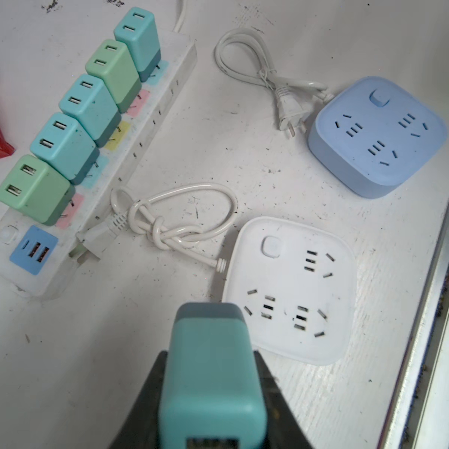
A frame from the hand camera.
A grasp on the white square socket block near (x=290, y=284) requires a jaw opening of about 9.7 cm.
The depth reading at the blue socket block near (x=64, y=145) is 20.6 cm.
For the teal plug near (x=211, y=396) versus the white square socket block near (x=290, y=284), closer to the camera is the teal plug.
